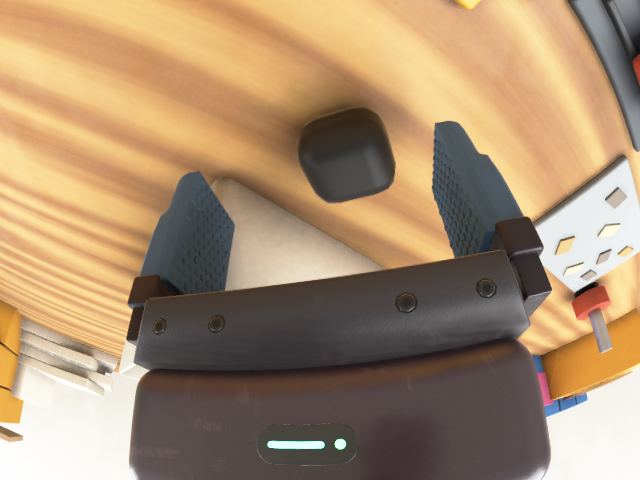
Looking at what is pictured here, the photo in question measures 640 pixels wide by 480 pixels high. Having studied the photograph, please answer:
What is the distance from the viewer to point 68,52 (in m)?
0.11

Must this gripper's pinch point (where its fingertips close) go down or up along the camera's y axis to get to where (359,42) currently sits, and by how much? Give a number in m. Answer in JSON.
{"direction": "up", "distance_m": 0.068}

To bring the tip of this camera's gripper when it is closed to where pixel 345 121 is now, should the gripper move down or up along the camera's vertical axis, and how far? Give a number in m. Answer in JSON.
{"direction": "up", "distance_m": 0.030}

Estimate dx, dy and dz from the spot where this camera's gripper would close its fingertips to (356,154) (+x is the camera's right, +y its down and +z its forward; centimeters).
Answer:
(1.6, -1.4, 1.2)

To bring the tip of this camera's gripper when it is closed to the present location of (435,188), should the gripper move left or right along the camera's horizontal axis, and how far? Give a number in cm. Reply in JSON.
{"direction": "right", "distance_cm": 4.9}

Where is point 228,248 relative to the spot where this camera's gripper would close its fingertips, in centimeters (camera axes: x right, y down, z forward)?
(-4.2, 3.0, 1.1)

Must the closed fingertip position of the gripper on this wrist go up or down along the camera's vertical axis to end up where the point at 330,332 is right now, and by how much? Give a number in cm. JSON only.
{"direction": "down", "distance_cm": 4.5}

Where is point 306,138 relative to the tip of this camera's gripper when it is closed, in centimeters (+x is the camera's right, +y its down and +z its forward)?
(-0.7, -2.3, 1.7)

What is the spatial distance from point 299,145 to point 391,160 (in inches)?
1.83

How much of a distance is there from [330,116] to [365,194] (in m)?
0.04

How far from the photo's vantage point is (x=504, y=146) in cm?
17.1

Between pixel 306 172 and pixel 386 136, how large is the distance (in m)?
0.04

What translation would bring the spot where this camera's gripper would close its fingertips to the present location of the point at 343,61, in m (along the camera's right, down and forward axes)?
(0.011, -0.061, 0.007)

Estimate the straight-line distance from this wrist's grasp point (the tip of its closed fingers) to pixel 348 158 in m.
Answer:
0.02

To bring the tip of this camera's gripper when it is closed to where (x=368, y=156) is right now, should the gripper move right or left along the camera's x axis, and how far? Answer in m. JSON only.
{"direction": "right", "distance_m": 0.022}

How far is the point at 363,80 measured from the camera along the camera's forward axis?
0.14m

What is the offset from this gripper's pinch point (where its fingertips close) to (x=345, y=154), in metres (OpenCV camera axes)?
(0.011, -0.014, 0.012)

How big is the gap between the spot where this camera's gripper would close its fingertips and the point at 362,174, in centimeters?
2.9

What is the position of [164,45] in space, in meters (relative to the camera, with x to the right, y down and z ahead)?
(-0.078, -0.098, 0.123)

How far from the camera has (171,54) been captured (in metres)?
0.13
